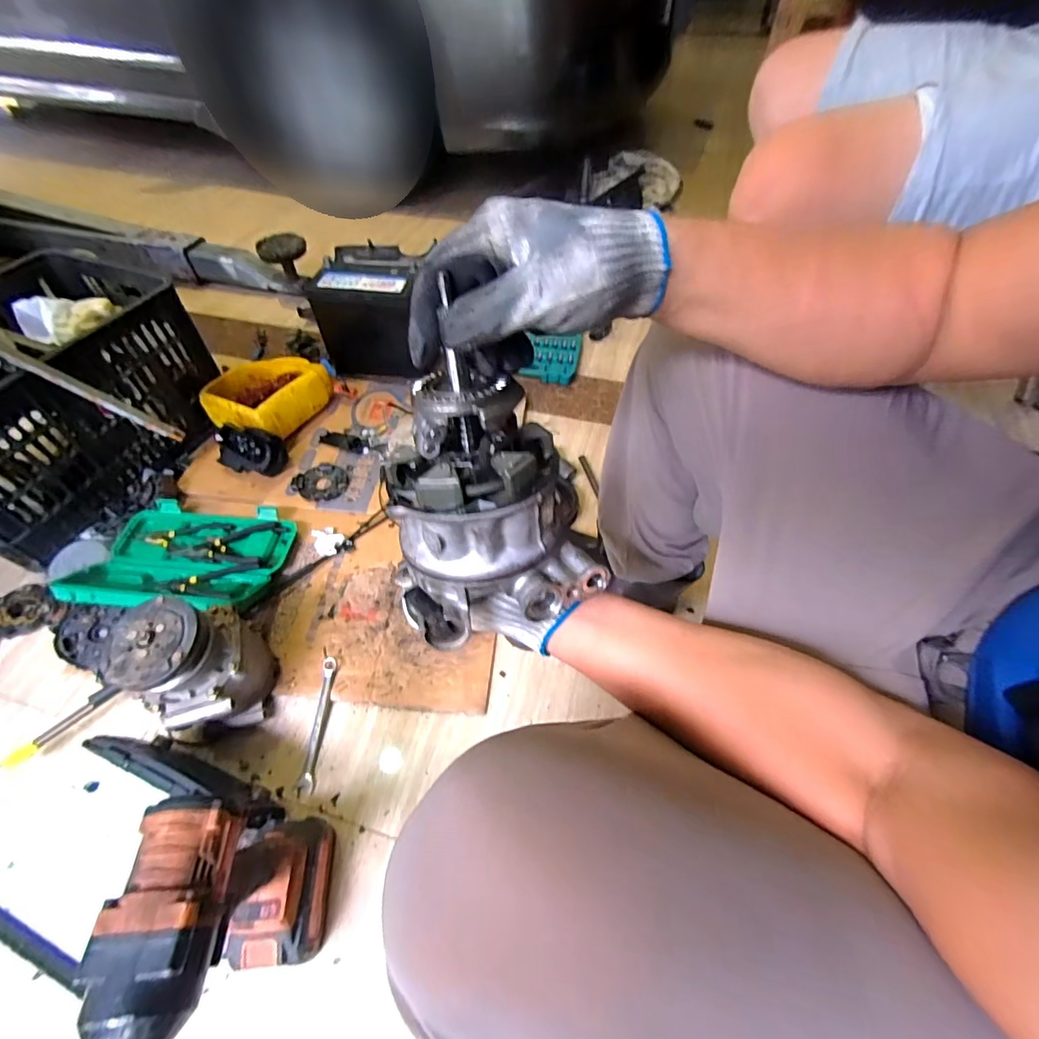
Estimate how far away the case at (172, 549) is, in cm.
78.5
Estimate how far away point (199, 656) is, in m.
0.568
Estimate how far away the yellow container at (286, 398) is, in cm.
99.2
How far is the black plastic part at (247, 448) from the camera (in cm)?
90.8
